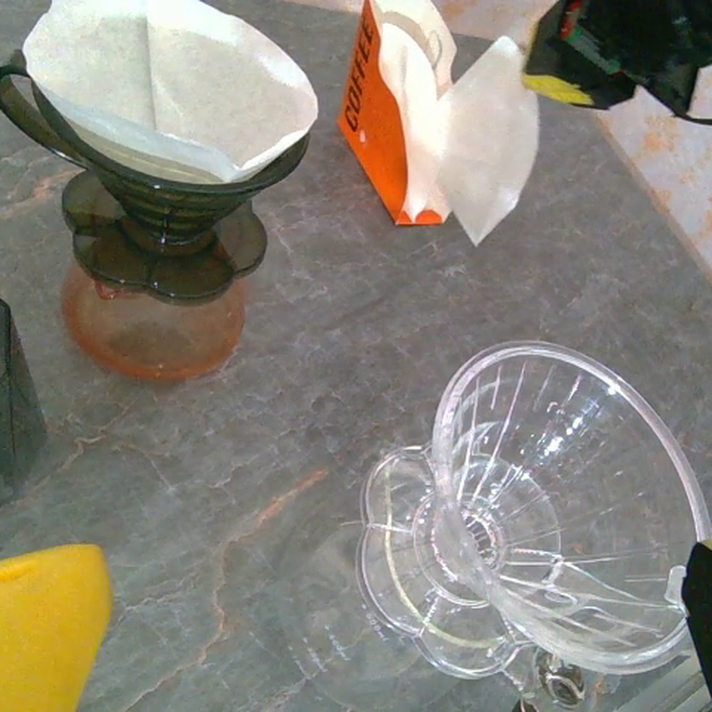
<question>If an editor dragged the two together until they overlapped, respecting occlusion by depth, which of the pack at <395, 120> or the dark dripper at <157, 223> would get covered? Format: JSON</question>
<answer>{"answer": "the pack"}</answer>
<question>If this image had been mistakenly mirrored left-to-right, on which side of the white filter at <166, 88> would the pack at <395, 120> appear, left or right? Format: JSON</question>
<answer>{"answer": "left"}</answer>
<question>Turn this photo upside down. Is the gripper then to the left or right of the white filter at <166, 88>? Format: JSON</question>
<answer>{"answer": "left"}</answer>
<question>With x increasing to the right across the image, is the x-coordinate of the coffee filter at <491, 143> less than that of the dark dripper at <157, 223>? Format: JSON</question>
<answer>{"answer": "no"}</answer>
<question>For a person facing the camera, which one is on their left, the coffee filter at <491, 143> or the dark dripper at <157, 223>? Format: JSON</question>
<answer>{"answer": "the coffee filter"}</answer>
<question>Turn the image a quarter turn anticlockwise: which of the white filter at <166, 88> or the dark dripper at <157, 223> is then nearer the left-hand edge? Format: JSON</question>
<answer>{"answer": "the white filter"}</answer>
